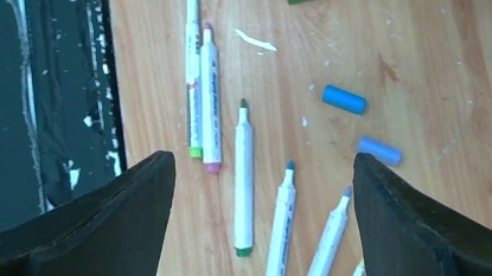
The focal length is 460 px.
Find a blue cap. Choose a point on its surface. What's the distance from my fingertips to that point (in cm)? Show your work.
Where the fingertips would meet: at (262, 166), depth ≈ 14.9 cm
Blue cap: at (350, 102), depth ≈ 32.9 cm
Forward = object depth - fingertip depth = 32.9 - 14.9 = 18.0 cm
Right of the fingertips ≈ 5.5 cm
Down from the fingertips ≈ -2.2 cm
Straight-line distance = sqrt(forward^2 + right^2 + down^2) = sqrt(18.0^2 + 5.5^2 + (-2.2)^2) = 18.9 cm
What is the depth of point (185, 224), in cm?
34.0
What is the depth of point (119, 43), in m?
0.359
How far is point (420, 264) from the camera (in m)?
0.079
